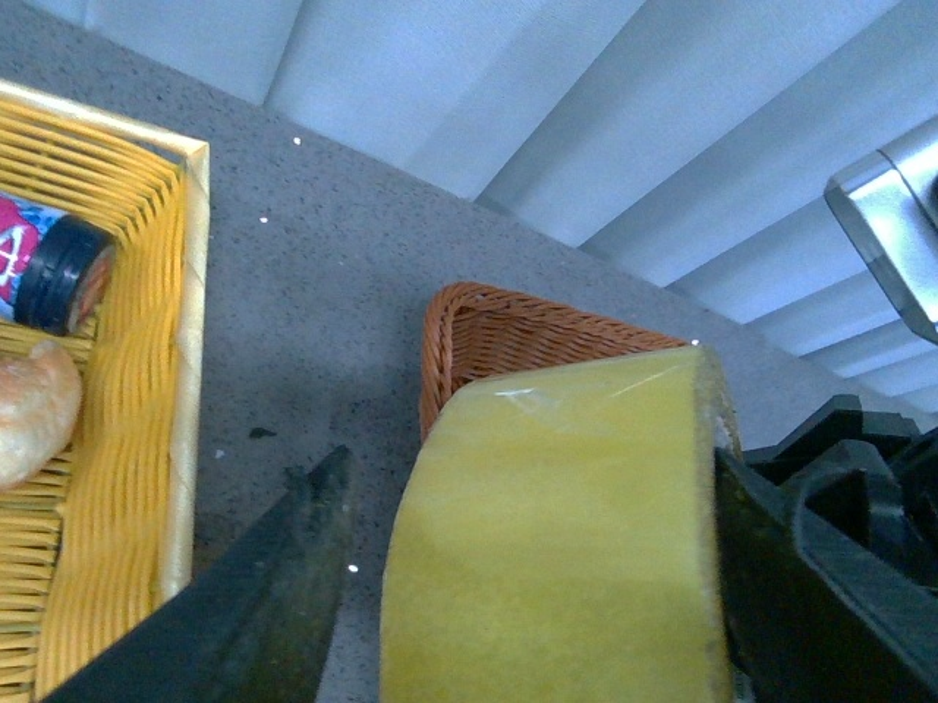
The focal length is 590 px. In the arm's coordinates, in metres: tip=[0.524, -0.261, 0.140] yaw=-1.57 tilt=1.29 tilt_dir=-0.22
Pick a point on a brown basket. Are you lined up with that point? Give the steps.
Brown basket: at (484, 330)
Going straight down, the gripper lands at: (527, 465)
Offset right in the picture ~ 0.114 m (as if seen from straight overhead; perspective puts the point's pixel left of the landing spot)
Offset up in the picture ~ 0.205 m
Picture right, in the arm's axes = (cos(yaw), sin(yaw)) = (cos(-1.57), sin(-1.57)) = (0.001, -1.000)
Picture up, in the arm's axes = (-sin(yaw), cos(yaw)) = (1.000, 0.001)
Move = offset right * picture right + offset up * picture up = 0.114 * (0.001, -1.000) + 0.205 * (1.000, 0.001) = (0.205, -0.114) m
Goal = tip + move = (0.524, -0.261) + (0.205, -0.114) = (0.729, -0.375) m
Length of the move = sqrt(0.205**2 + (-0.114)**2) = 0.235 m
Lined up (within 0.02 m)? 0.235 >= 0.02, so no
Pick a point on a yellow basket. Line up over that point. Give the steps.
Yellow basket: at (95, 533)
Going straight down, the gripper lands at: (527, 465)
Offset right in the picture ~ -0.045 m
Offset up in the picture ~ 0.039 m (as if seen from straight overhead; perspective puts the point's pixel below the landing spot)
Picture right, in the arm's axes = (cos(yaw), sin(yaw)) = (cos(-1.57), sin(-1.57)) = (0.001, -1.000)
Picture up, in the arm's axes = (-sin(yaw), cos(yaw)) = (1.000, 0.001)
Move = offset right * picture right + offset up * picture up = -0.045 * (0.001, -1.000) + 0.039 * (1.000, 0.001) = (0.039, 0.045) m
Goal = tip + move = (0.524, -0.261) + (0.039, 0.045) = (0.563, -0.216) m
Length of the move = sqrt(0.039**2 + 0.045**2) = 0.060 m
Lined up to begin with (within 0.02 m)? 0.060 >= 0.02, so no
